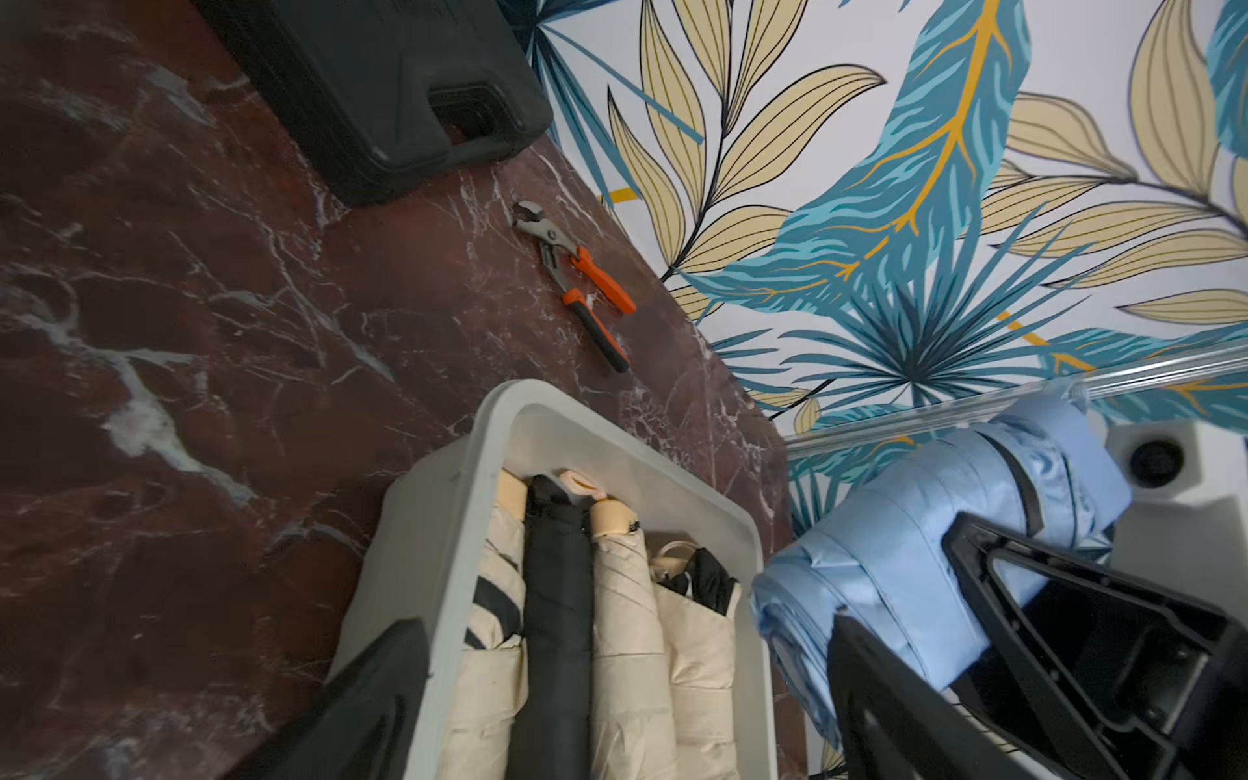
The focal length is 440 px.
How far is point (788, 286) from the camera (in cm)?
70.5
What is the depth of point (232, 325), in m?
0.244
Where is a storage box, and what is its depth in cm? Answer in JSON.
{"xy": [535, 431], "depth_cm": 24.4}
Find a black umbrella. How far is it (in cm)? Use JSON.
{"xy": [548, 754], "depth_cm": 23.3}
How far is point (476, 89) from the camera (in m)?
0.367
